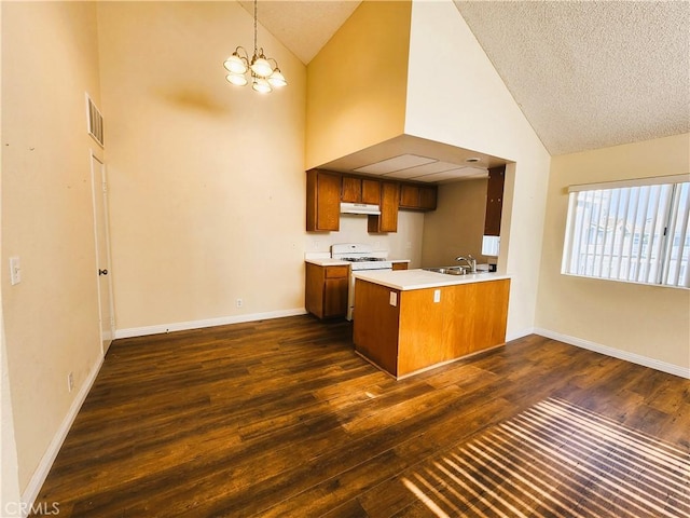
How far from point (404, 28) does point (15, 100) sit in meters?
2.67

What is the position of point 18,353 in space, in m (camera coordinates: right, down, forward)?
(-1.63, 0.47, 1.43)

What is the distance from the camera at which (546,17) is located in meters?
2.41

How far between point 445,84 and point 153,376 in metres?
3.87

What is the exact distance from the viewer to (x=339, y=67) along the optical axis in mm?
3508

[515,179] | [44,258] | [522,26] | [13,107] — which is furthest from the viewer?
[515,179]

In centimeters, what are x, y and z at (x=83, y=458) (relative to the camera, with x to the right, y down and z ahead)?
(-159, 121, 174)

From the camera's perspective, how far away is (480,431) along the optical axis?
207 cm

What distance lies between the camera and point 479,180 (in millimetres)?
5098

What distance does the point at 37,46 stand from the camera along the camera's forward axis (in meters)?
1.74

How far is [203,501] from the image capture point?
149 cm

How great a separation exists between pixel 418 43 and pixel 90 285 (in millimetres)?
3593

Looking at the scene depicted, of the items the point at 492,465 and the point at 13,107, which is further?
the point at 492,465

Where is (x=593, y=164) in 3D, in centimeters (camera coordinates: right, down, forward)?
(301, -114, 347)

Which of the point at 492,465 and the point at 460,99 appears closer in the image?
the point at 492,465

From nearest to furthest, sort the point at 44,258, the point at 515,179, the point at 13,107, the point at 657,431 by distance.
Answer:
the point at 13,107, the point at 44,258, the point at 657,431, the point at 515,179

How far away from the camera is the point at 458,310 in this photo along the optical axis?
3.11 meters

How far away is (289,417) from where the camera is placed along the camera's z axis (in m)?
2.17

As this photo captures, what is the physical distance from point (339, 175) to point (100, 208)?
119 inches

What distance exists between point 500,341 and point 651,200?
86.8 inches

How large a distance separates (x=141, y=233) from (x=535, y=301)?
5.30 metres

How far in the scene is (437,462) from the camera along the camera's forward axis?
1776mm
